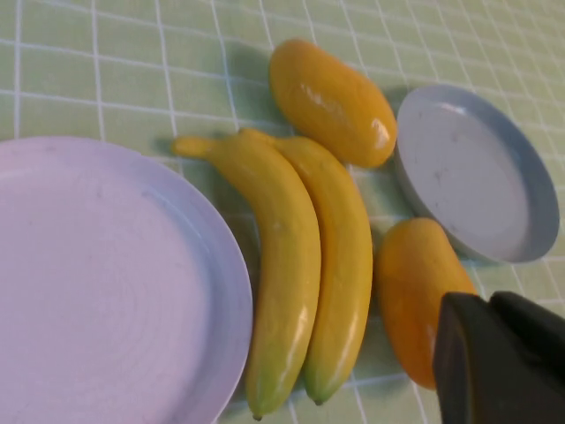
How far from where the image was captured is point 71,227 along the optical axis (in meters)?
0.294

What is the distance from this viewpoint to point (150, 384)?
277mm

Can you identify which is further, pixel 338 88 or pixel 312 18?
pixel 312 18

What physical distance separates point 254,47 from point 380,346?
0.251m

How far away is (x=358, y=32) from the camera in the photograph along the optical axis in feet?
1.625

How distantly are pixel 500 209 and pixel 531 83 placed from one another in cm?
21.1

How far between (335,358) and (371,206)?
0.146 meters

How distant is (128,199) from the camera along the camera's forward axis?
12.42 inches

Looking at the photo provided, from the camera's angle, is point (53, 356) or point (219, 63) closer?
point (53, 356)

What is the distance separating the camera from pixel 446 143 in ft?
1.532

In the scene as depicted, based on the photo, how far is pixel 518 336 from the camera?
0.090m

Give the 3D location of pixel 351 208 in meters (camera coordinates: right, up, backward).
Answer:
(0.046, 0.007, -0.340)

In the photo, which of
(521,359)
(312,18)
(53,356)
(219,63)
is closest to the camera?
(521,359)

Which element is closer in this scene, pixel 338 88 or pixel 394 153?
pixel 338 88

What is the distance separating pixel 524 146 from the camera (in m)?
0.506

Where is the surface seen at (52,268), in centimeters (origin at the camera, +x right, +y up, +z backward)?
(-11.8, -2.5, -28.1)

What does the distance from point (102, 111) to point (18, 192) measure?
0.079 metres

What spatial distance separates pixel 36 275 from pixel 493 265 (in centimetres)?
33.1

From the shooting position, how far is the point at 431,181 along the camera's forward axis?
1.426 feet

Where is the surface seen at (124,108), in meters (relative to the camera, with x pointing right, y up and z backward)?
(-0.101, 0.072, -0.349)

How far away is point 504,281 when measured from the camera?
16.68 inches

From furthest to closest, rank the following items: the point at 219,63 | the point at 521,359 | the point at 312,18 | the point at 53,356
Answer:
the point at 312,18, the point at 219,63, the point at 53,356, the point at 521,359

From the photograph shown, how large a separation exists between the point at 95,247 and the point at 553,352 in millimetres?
255
